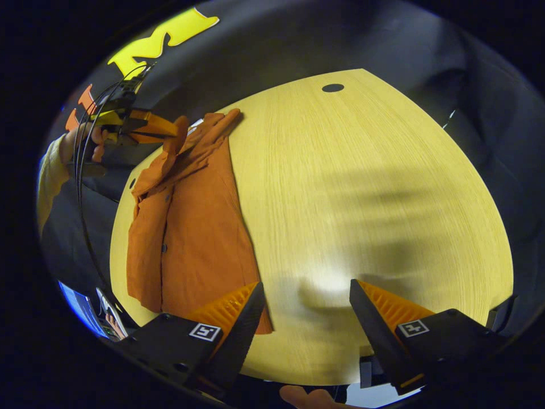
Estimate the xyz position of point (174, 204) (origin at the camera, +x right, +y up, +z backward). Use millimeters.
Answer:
(-214, 2, -354)

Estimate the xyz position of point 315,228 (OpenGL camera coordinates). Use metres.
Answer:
(0.049, -0.032, -0.205)

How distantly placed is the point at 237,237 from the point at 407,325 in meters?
0.220

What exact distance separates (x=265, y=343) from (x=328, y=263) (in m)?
0.143

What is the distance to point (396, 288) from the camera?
13.3 centimetres

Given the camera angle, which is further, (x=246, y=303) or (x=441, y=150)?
(x=441, y=150)

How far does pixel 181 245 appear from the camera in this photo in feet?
0.938

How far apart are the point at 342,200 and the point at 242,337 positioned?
0.188 metres

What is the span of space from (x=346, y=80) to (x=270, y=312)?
0.571 meters

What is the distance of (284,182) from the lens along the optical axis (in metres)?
0.256

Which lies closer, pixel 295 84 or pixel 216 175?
pixel 216 175

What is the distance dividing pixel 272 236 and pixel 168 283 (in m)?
0.232

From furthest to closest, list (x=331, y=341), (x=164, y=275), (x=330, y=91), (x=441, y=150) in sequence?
(x=330, y=91) → (x=164, y=275) → (x=441, y=150) → (x=331, y=341)

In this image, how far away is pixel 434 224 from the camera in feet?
0.460

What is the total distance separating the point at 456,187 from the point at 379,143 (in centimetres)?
13.3

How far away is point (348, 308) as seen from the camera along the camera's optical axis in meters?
0.146

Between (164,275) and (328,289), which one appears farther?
(164,275)

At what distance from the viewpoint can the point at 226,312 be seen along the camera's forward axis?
0.096m

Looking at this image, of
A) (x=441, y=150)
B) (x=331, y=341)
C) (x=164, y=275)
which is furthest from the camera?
(x=164, y=275)

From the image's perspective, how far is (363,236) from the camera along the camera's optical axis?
176 millimetres

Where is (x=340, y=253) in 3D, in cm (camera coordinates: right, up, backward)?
(7.2, -6.0, -17.8)

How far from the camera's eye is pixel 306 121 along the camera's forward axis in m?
0.305

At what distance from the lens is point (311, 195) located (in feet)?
0.746
